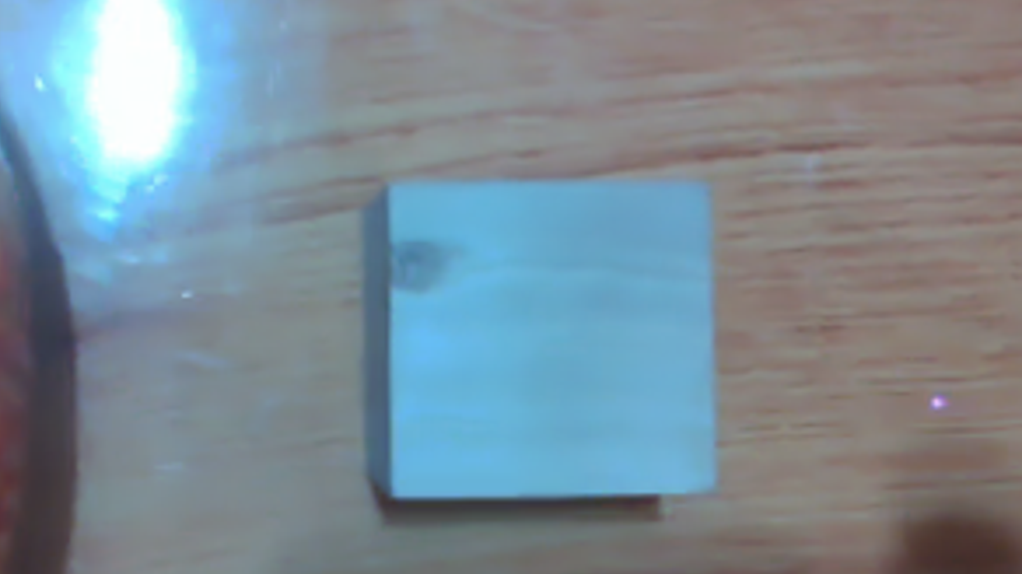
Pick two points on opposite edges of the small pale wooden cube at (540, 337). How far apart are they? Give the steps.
True span ≈ 4.8 cm
Endpoints: (540, 180), (540, 498)
Apparent span = 498 − 180 = 318 px
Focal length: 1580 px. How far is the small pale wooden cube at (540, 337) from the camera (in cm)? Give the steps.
Distance from the camera = focal length × true span / apparent span = 1580 × 4.8 / 318 = 23.8 cm
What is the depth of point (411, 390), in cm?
23.9
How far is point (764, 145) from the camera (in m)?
0.295
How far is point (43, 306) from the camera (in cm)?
28.5
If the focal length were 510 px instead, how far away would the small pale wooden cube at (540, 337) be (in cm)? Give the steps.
Distance from the camera = focal length × true span / apparent span = 510 × 4.8 / 318 = 7.7 cm
